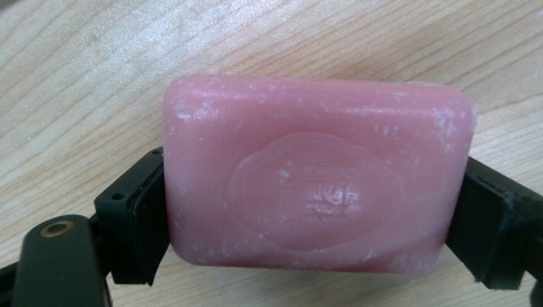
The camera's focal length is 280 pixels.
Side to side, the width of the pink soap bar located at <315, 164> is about 48 millimetres.
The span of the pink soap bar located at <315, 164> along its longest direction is 72 millimetres.
